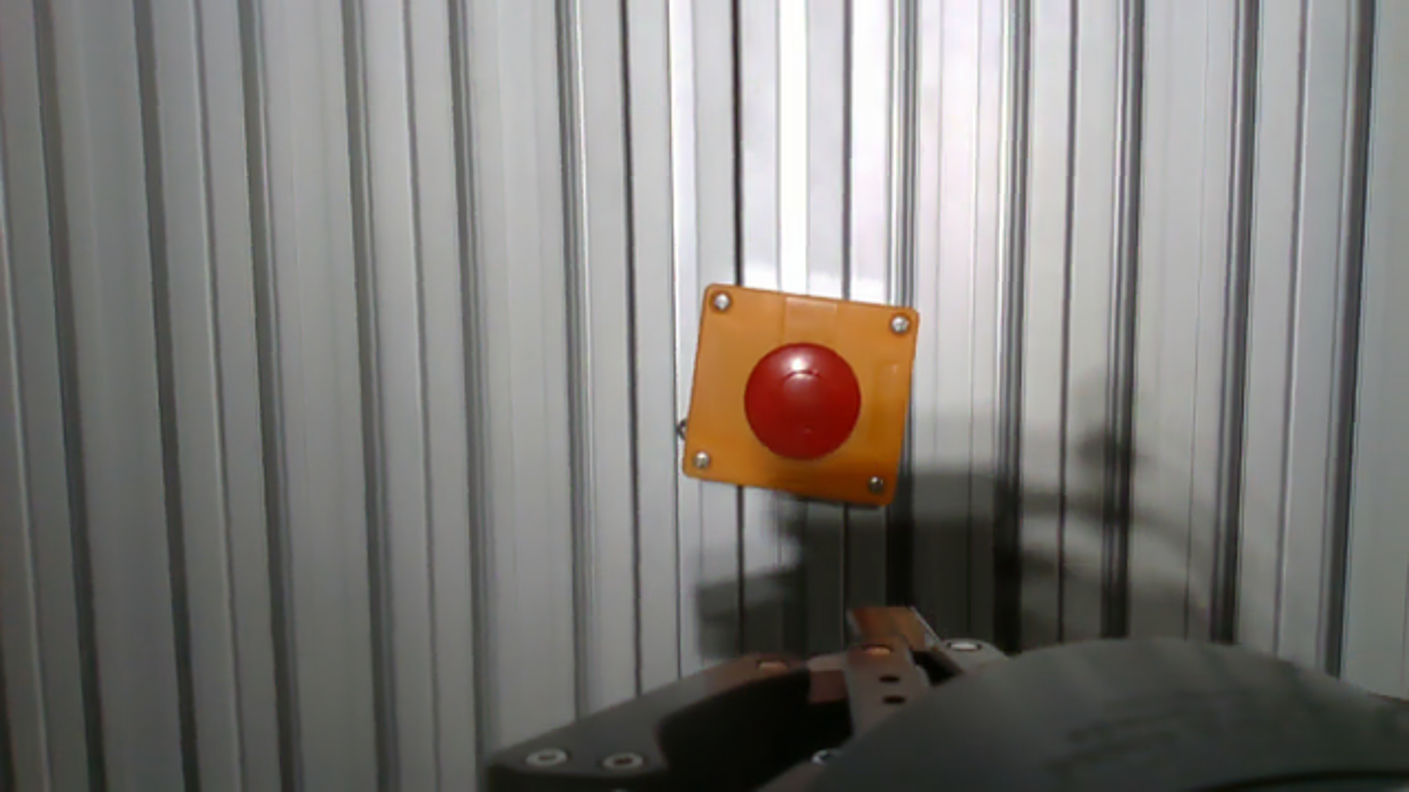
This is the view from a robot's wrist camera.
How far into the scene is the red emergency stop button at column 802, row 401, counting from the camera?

33.7cm

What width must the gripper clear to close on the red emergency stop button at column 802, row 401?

3.9cm

